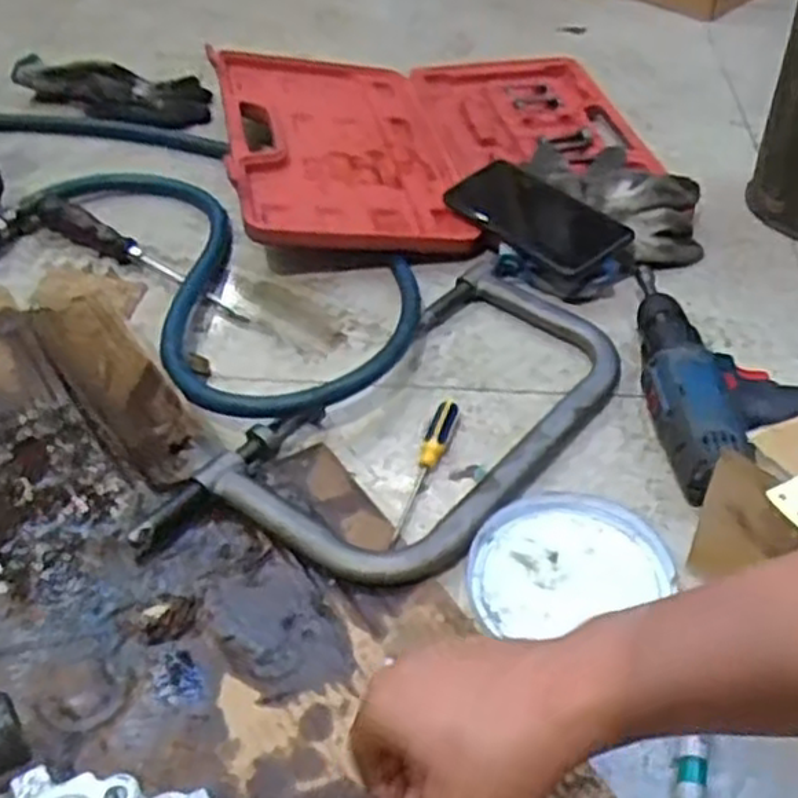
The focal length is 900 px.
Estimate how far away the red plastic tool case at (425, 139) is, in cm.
86.5
